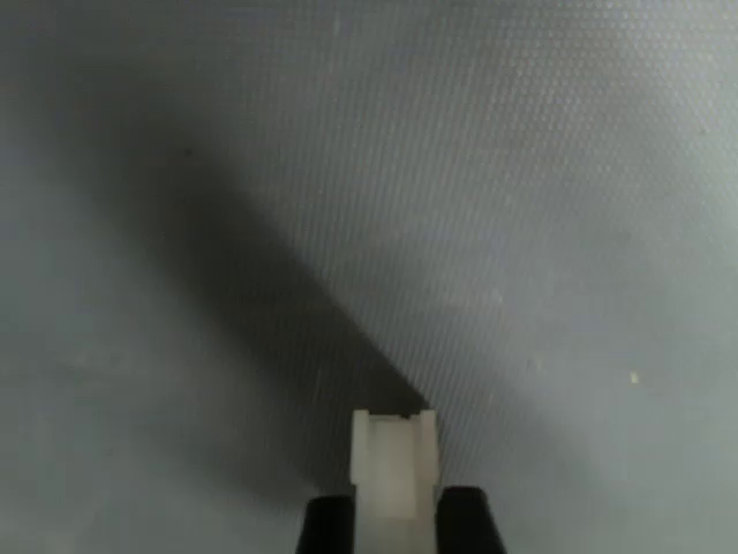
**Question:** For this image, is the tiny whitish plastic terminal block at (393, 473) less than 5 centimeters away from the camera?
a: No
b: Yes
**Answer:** a: No

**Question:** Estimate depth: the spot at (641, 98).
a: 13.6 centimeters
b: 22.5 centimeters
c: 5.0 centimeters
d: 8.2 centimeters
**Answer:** d: 8.2 centimeters

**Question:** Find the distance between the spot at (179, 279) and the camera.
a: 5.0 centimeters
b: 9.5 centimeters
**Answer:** b: 9.5 centimeters

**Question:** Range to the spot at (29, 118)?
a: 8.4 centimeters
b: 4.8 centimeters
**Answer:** a: 8.4 centimeters

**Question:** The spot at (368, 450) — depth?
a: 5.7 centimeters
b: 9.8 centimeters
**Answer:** b: 9.8 centimeters

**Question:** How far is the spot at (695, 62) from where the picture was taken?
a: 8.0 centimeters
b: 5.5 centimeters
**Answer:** a: 8.0 centimeters

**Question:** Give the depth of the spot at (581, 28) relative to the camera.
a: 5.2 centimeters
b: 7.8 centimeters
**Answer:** b: 7.8 centimeters

